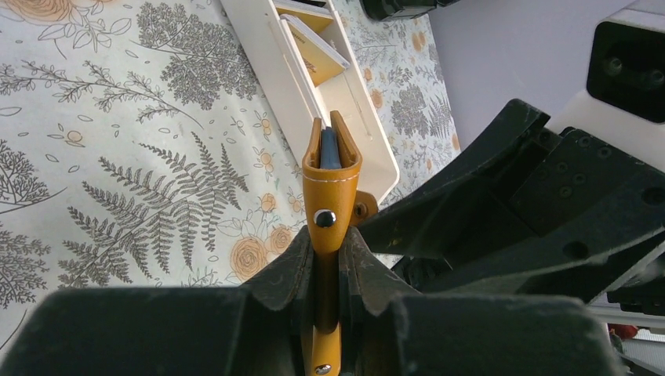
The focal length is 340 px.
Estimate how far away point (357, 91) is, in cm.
37.9
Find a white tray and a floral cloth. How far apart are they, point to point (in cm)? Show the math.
White tray: pixel (303, 102), depth ~ 31.7 cm
Floral cloth: pixel (150, 191), depth ~ 24.6 cm
Gap across the image ~ 13.5 cm
Depth gap = 31.7 - 24.6 = 7.1 cm
Straight-line distance = sqrt(gap across the image**2 + depth gap**2) = sqrt(13.5**2 + 7.1**2) = 15.3 cm
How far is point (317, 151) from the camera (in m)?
0.113
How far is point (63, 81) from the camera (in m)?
0.214
